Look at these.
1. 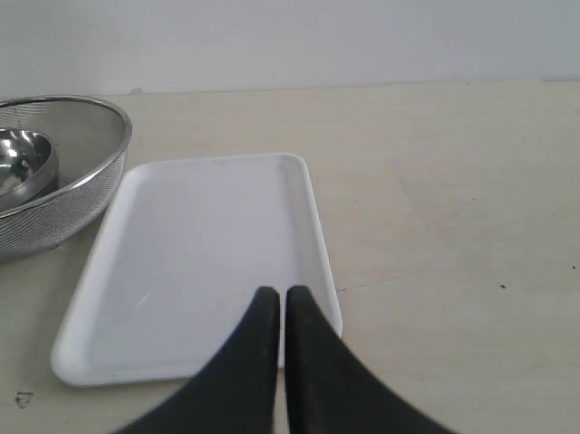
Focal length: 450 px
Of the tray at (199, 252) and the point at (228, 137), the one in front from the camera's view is the tray at (199, 252).
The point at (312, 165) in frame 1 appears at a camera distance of 19.2 inches.
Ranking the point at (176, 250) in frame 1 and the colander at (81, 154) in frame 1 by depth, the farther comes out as the colander at (81, 154) in frame 1.
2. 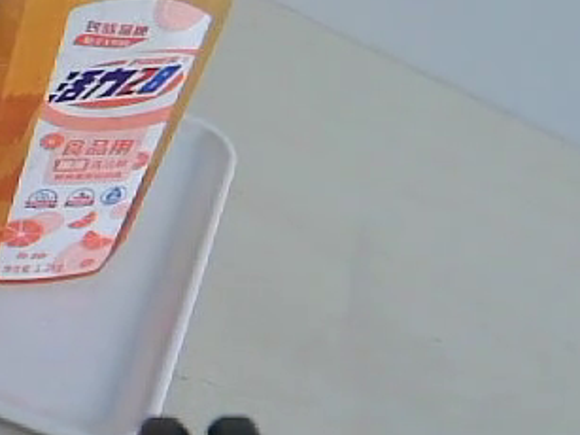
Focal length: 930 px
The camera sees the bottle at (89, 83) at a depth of 15.2 inches.
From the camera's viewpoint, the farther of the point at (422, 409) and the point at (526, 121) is the point at (526, 121).
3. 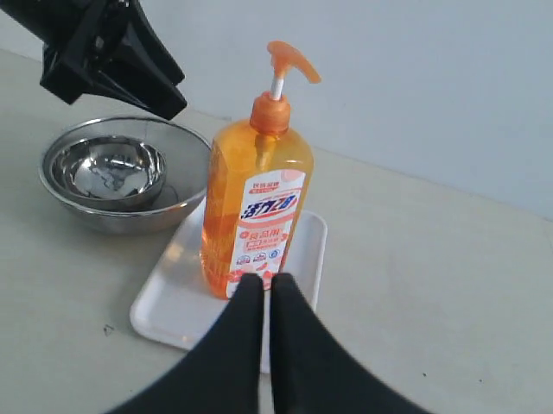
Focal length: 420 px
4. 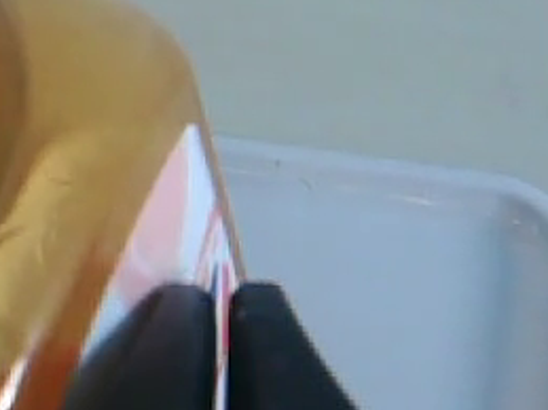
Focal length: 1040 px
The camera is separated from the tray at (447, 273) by 13.0 inches.
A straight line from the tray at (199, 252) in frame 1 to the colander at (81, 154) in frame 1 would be 7.3 inches long.
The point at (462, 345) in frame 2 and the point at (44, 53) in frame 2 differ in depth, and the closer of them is the point at (44, 53) in frame 2.
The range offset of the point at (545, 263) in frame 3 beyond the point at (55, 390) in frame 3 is 10.6 inches.
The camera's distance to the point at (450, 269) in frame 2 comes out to 25.1 inches.
